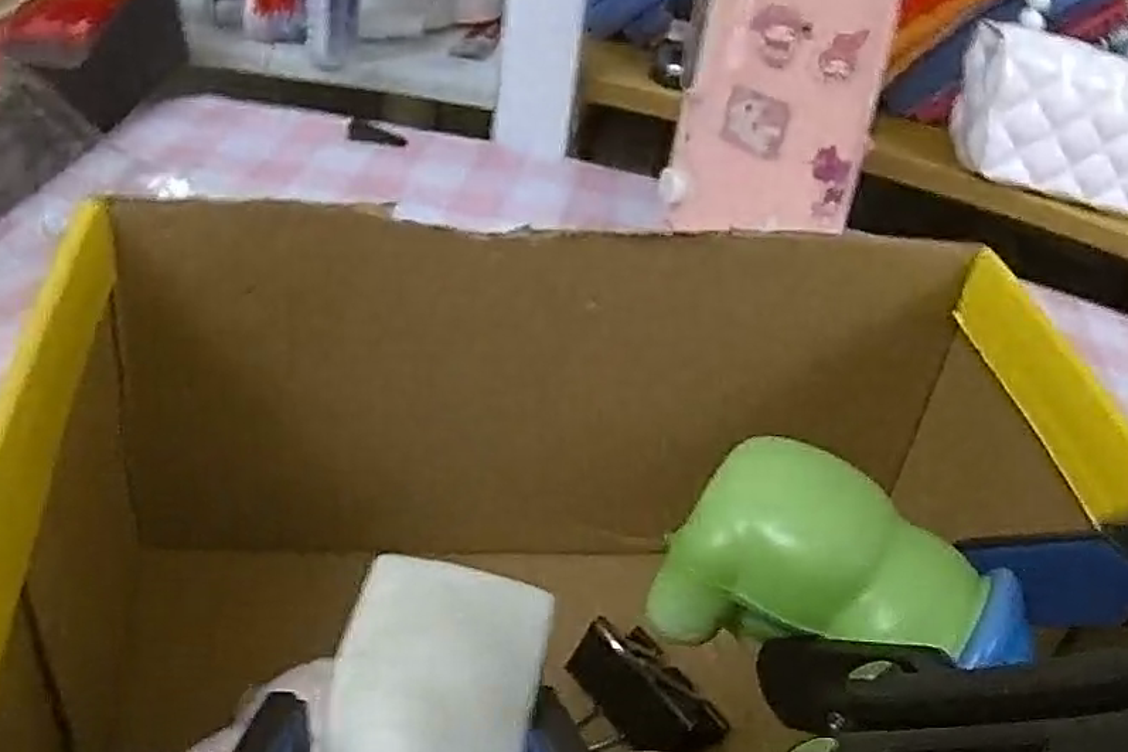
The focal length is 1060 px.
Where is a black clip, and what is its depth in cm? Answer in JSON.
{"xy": [647, 688], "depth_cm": 26.1}
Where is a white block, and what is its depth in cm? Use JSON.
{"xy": [435, 717], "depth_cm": 13.2}
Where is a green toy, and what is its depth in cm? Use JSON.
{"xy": [817, 561], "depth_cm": 18.2}
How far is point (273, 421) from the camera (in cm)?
27.7
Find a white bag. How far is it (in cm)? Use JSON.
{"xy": [1065, 129], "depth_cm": 46.3}
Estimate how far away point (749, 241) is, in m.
0.250
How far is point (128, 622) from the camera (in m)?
0.284
